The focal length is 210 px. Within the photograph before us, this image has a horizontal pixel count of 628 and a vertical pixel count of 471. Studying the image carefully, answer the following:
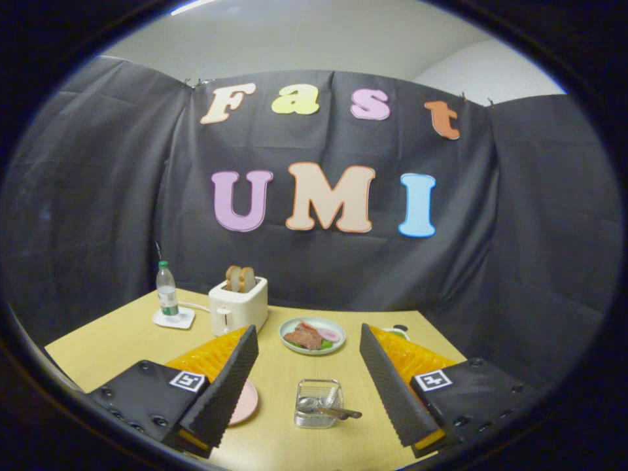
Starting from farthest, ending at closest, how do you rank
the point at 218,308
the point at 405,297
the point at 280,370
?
the point at 405,297 → the point at 218,308 → the point at 280,370

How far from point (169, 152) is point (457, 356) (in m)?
1.606

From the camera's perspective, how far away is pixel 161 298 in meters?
0.509

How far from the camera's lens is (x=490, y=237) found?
29.59 inches

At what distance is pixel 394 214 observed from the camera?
32.69 inches

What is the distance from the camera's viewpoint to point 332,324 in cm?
63.5

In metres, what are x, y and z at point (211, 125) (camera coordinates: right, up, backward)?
(-0.525, 0.653, -0.874)

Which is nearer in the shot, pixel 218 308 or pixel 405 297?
pixel 218 308

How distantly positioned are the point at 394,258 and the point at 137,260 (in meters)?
1.206

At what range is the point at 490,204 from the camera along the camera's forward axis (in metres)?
0.739

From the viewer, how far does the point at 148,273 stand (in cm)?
84.4

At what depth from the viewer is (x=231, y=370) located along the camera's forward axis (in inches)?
3.14

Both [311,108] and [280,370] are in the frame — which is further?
[311,108]

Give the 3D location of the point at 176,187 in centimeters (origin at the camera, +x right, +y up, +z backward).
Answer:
(-68.3, 28.2, -88.4)

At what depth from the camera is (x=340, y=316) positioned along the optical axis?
2.396ft

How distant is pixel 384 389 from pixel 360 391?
41.1cm

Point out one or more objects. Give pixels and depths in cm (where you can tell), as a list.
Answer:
- white toaster (238, 306): 48.7 cm
- yellow table (114, 341)
- water bottle (167, 294)
- pink plate (246, 402)
- wire cutlery holder (316, 403)

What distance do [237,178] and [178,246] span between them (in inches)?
18.58
